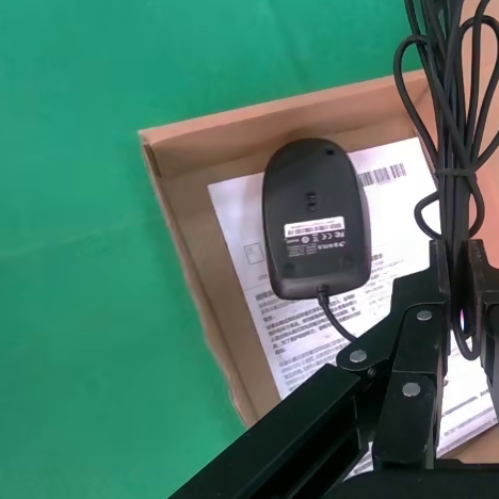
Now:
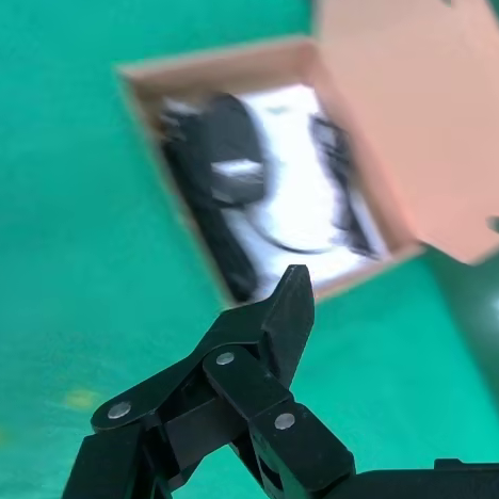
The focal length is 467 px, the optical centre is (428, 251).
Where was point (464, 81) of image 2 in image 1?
out of view
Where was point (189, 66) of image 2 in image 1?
[246, 120]
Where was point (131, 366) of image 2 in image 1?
out of view
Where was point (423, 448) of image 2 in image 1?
out of view
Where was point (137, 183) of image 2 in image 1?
[155, 305]
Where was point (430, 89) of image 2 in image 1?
out of view
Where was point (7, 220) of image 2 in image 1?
out of view
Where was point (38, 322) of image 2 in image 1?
out of view
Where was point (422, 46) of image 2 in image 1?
out of view
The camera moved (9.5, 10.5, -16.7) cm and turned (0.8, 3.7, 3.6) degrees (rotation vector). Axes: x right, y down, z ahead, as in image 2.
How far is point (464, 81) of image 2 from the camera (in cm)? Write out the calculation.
In image 1: out of view, so can't triangulate
Depth by eye: about 52.6 cm
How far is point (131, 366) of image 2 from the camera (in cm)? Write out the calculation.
In image 1: out of view, so can't triangulate
Depth by eye: about 37.5 cm
